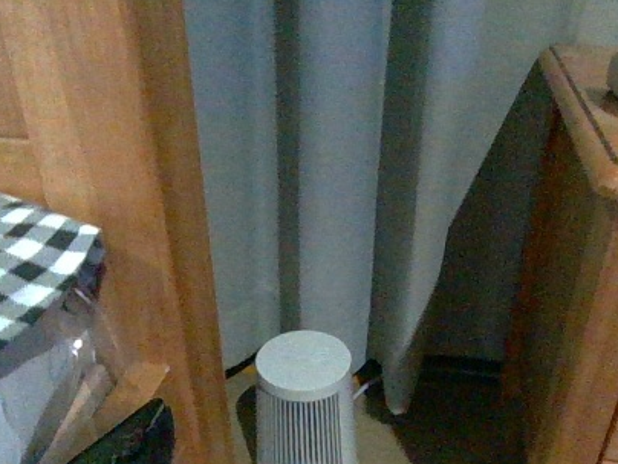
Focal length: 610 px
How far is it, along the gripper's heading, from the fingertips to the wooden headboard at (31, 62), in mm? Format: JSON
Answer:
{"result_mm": 206}
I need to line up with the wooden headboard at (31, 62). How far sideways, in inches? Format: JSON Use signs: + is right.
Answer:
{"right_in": -6.0}
